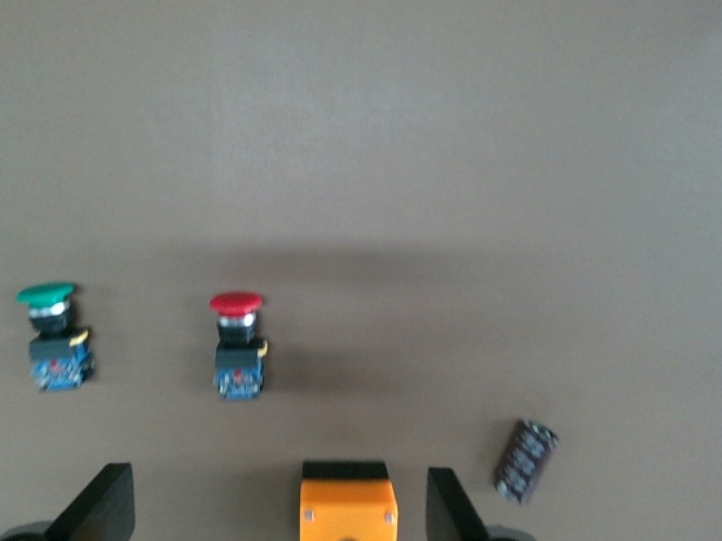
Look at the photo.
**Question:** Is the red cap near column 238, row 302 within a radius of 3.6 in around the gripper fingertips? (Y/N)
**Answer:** N

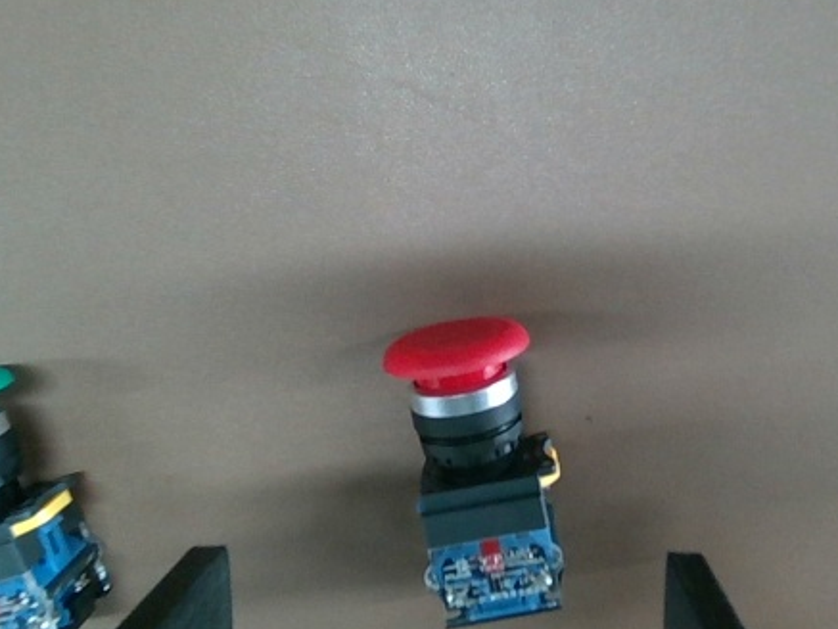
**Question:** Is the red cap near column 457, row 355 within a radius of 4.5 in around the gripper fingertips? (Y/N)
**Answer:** Y

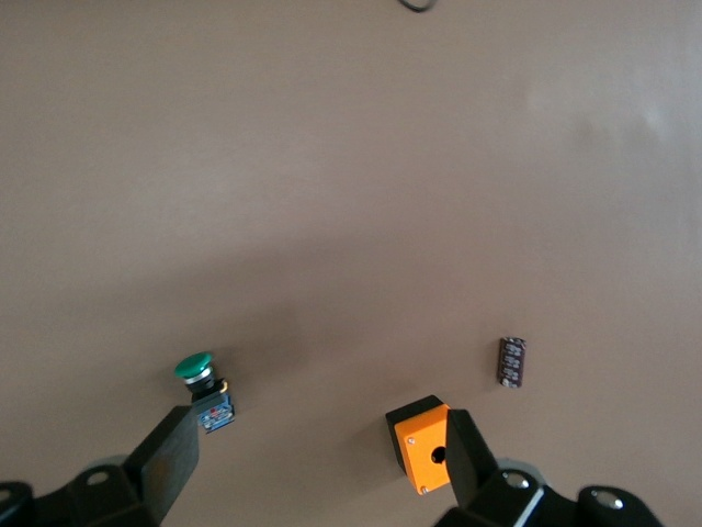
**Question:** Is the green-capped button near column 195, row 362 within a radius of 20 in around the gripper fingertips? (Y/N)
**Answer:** Y

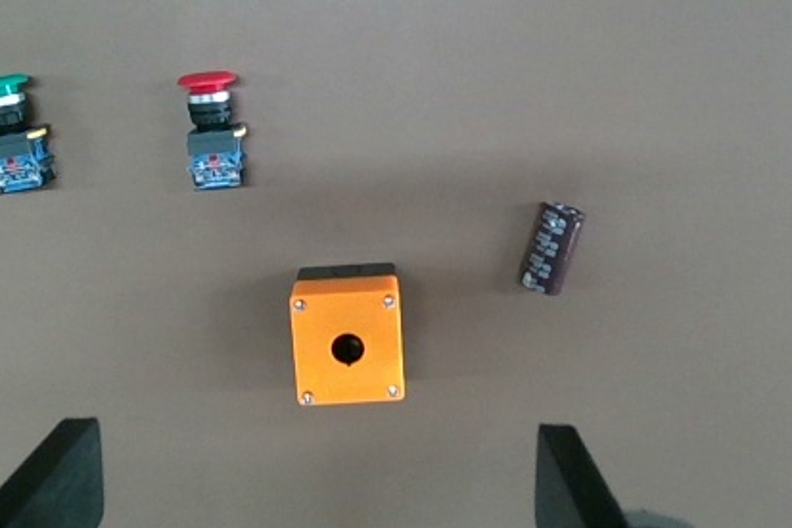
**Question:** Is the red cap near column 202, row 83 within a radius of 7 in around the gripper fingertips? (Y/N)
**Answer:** N

